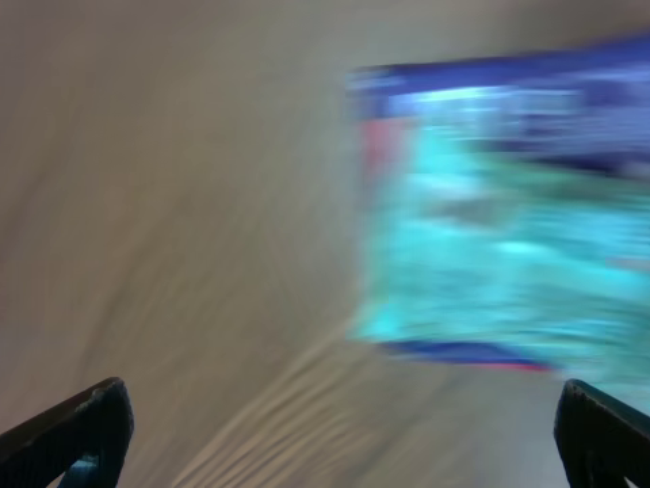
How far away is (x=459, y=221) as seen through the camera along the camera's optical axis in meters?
0.220

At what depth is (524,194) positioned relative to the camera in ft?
0.681

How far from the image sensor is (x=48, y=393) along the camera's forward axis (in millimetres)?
345

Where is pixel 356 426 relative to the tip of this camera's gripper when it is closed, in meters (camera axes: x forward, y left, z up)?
(0.169, -0.016, -0.075)

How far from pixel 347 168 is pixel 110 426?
0.173m

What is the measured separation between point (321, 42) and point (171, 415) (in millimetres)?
260

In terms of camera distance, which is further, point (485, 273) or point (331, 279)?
point (331, 279)

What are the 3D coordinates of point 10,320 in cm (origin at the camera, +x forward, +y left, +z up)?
(34.1, 23.9, -5.8)

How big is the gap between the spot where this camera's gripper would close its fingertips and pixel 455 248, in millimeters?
147

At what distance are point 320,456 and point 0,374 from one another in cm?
27.0

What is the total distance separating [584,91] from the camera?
0.190 meters

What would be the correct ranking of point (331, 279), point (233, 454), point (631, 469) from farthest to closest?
point (233, 454), point (331, 279), point (631, 469)

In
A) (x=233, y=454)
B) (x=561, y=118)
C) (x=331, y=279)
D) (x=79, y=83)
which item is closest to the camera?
(x=561, y=118)

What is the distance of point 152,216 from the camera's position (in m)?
0.280

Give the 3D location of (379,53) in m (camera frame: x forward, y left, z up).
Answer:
(0.216, -0.027, 0.094)

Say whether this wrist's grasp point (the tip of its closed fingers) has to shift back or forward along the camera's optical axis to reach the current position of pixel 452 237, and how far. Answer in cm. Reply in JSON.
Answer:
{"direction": "forward", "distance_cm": 12.8}

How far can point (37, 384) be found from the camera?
1.137 ft

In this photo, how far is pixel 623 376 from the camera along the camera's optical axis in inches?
8.23

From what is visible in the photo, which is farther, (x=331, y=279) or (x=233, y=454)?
(x=233, y=454)

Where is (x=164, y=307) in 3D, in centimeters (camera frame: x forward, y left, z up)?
(29.1, 10.5, -4.1)

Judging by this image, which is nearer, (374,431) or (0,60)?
(374,431)

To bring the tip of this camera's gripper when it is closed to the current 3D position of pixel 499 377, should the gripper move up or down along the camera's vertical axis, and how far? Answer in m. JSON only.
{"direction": "down", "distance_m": 0.037}

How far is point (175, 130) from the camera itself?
262 mm

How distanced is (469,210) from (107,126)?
22.3 centimetres

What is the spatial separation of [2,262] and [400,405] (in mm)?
304

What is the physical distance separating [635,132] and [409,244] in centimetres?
11.4

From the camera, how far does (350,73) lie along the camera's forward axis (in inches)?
8.78
